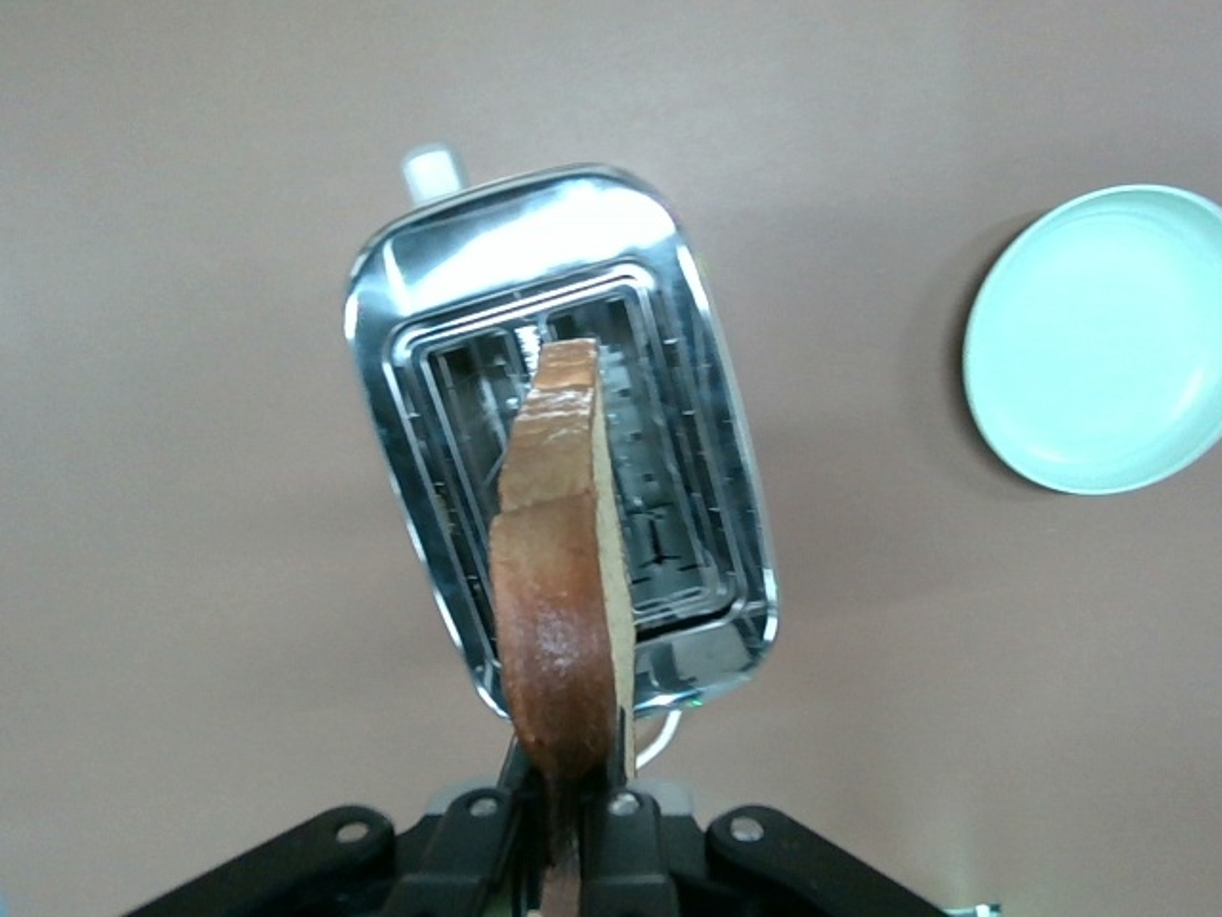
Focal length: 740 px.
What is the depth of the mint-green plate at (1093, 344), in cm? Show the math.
True size ≈ 19.6 cm
Edges: (1093, 193), (1093, 493)
Apparent size = 493 − 193 = 300 px
Depth = focal length × true size / apparent size = 740 × 19.6 / 300 = 48.3 cm
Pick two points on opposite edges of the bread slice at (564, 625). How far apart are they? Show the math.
True size ≈ 7.6 cm
Edges: (532, 385), (584, 771)
Apparent size = √((584 − 532)² + (771 − 385)²) = 389 px
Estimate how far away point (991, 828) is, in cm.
58.5
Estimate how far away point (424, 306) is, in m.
0.300
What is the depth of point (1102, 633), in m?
0.547
